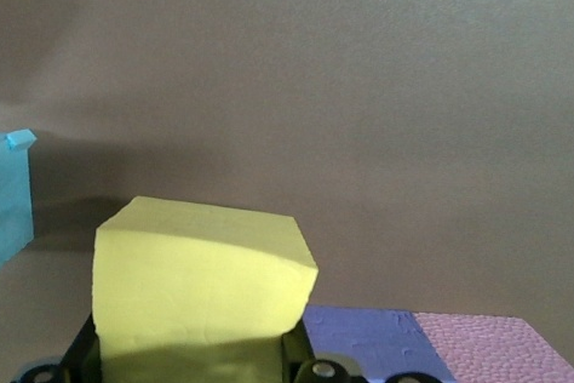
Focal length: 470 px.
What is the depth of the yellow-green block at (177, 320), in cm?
13.2
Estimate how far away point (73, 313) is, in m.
0.263
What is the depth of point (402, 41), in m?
0.225
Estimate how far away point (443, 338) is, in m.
0.228
